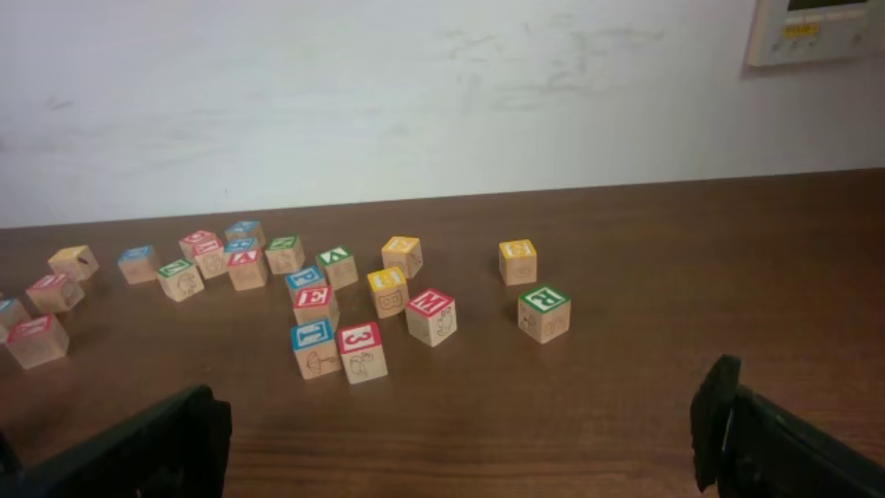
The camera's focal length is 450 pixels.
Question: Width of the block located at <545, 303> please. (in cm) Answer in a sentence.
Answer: The true width of the block located at <545, 303> is 3.9 cm.

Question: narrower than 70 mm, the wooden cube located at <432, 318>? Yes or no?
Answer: yes

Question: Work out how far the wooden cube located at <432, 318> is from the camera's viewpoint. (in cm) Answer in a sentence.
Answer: Looking through the camera, the wooden cube located at <432, 318> is about 35.1 cm away.

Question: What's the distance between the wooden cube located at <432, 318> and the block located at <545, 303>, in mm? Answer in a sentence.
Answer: As the crow flies, the wooden cube located at <432, 318> to the block located at <545, 303> is 89 mm.

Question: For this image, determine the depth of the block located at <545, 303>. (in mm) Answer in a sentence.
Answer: The distance from the camera to the block located at <545, 303> is 350 mm.

